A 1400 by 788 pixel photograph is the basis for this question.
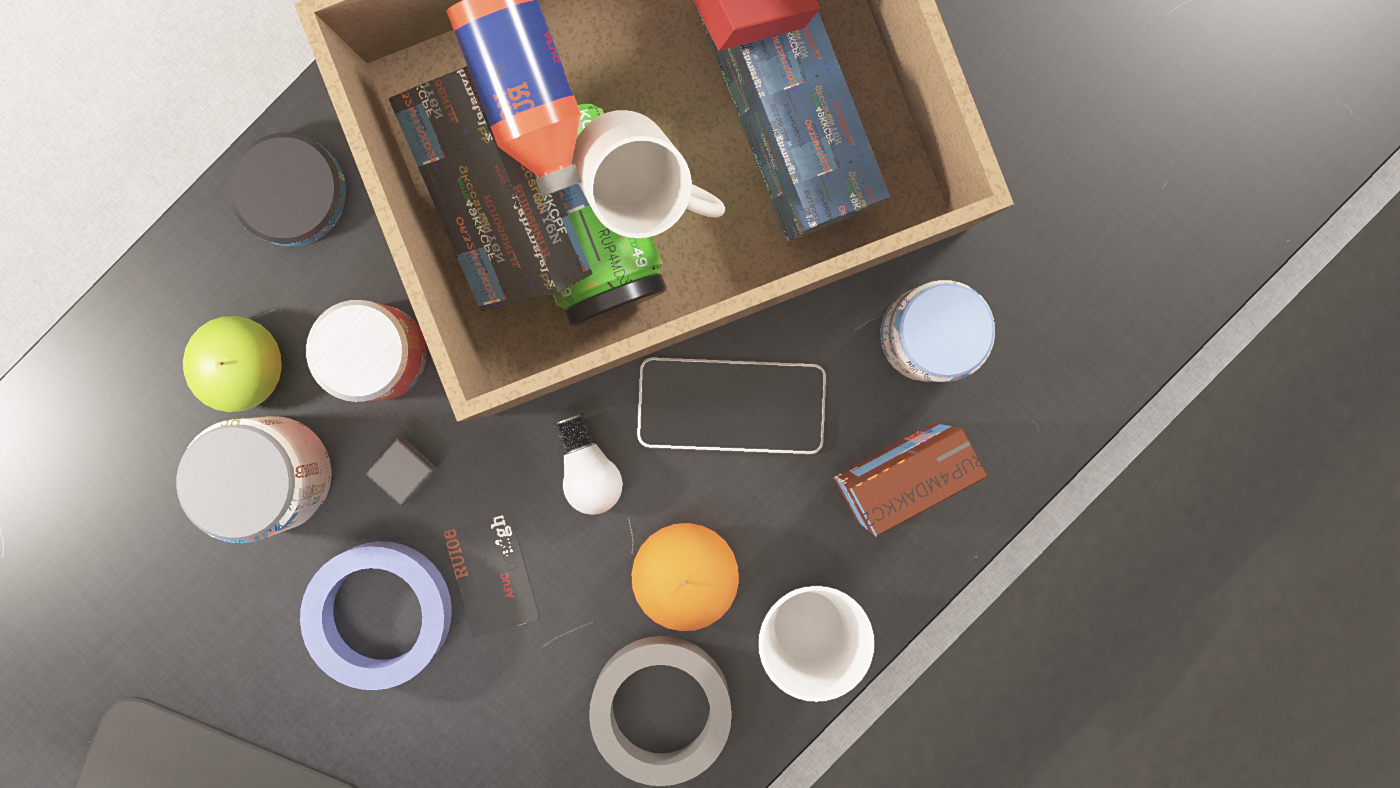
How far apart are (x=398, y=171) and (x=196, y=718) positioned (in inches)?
18.03

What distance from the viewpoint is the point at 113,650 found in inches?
61.59

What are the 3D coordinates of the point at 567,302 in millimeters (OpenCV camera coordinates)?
(-99, -68, 1495)

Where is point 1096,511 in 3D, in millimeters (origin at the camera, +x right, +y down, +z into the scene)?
(458, 136, 2321)

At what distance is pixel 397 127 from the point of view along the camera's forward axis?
155.9 centimetres

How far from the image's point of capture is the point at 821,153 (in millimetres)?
1481

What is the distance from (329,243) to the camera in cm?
156.3

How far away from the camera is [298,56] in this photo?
7.805ft

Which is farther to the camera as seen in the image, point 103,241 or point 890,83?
point 103,241

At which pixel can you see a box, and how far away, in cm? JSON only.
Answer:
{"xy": [487, 197], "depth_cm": 145.8}

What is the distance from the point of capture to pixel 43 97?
2.38 m

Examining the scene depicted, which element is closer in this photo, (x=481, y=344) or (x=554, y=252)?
(x=554, y=252)

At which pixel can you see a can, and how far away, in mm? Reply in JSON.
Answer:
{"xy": [287, 189], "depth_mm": 1527}

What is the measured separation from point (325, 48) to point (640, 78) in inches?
11.75

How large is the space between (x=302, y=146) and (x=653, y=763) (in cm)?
53.9

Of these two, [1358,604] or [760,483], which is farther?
[760,483]

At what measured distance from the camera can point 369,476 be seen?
1528 mm

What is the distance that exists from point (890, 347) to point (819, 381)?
3.21 inches

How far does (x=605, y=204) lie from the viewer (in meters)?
1.46
